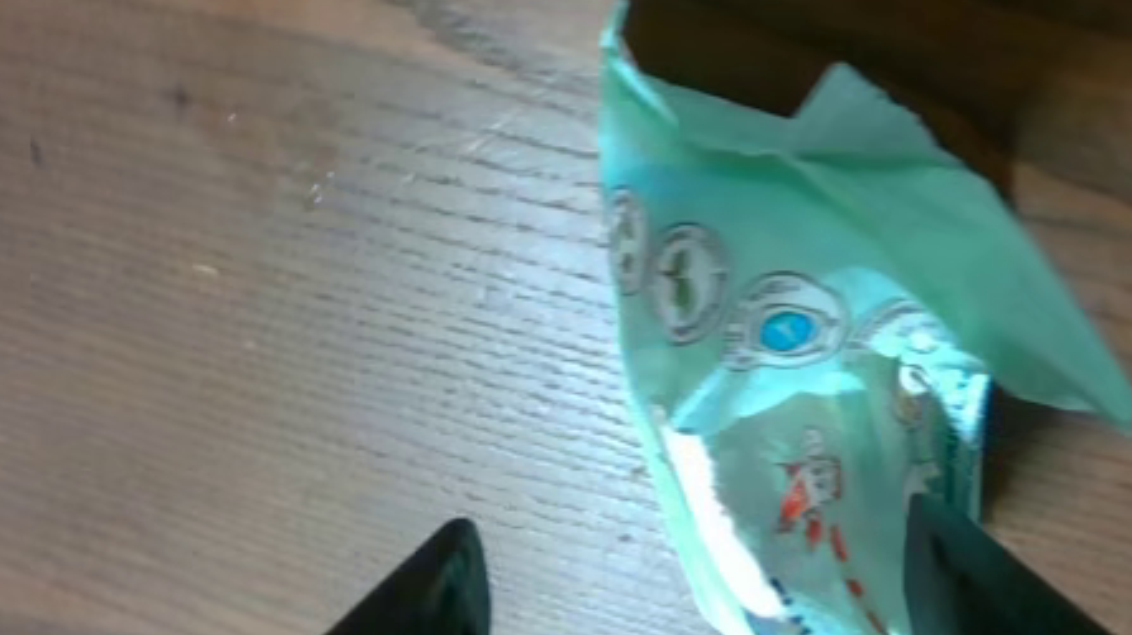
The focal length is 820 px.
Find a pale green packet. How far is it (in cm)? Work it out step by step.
Pixel: (839, 287)
Endpoints: (667, 515), (936, 144)
Apparent size = sqrt((936 - 667)^2 + (515 - 144)^2) = 458 px
Physical size ≈ 6.0 cm
Distance from the camera = focal length * physical size / apparent size = 820 * 6.0 / 458 = 10.7 cm
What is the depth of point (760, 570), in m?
0.108
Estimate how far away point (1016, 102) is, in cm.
11.5
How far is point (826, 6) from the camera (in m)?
0.114
